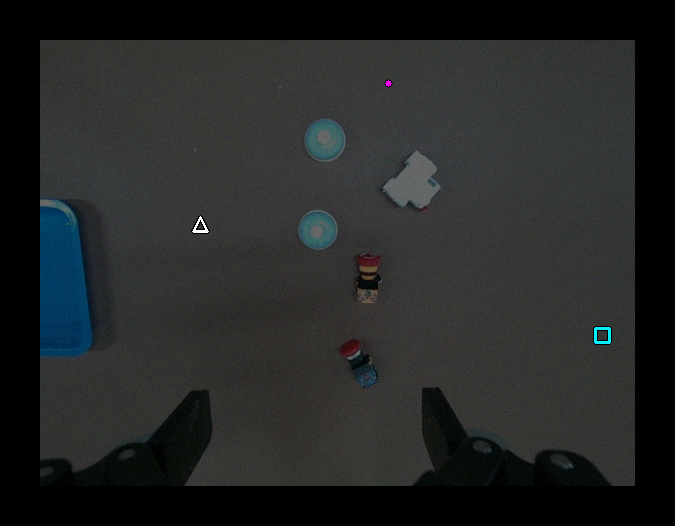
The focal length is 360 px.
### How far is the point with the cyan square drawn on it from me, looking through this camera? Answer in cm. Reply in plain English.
I'd estimate 61.2 cm.

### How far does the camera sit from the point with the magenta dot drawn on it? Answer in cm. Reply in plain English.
About 54.7 cm from the camera.

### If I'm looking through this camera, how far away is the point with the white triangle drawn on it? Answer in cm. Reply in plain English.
Approximately 59.1 cm.

